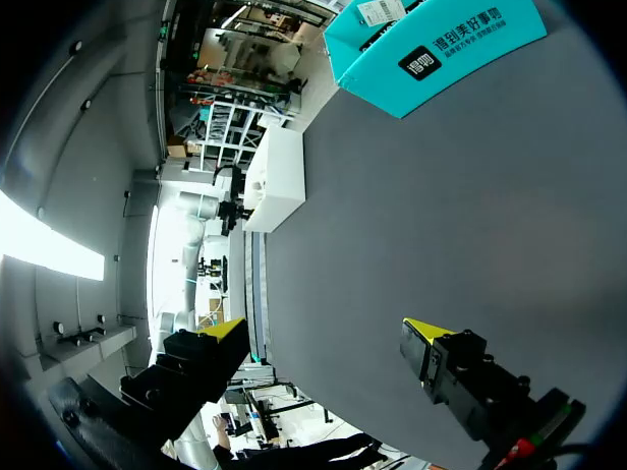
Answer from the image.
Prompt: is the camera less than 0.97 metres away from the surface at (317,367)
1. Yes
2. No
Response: 1. Yes

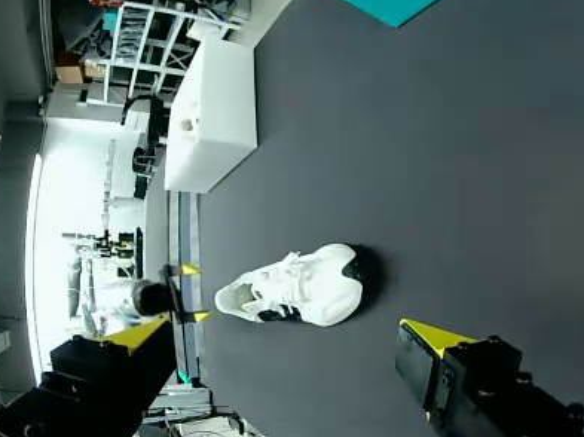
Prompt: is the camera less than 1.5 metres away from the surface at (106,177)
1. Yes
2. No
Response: 2. No

